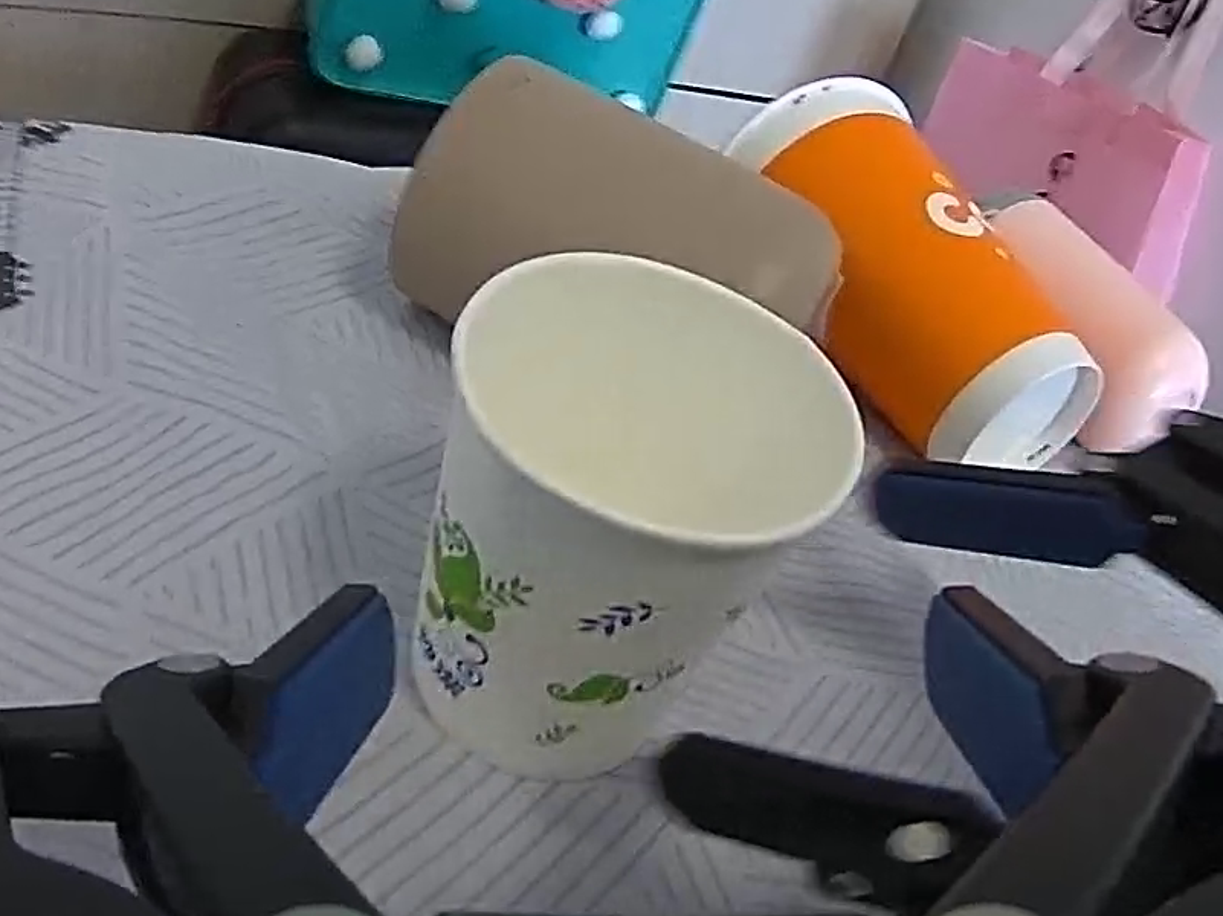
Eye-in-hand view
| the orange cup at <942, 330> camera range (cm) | 32.9 |
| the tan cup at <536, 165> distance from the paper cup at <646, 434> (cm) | 12.2 |
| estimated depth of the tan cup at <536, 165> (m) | 0.276 |
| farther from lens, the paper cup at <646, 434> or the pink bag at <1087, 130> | pink bag |
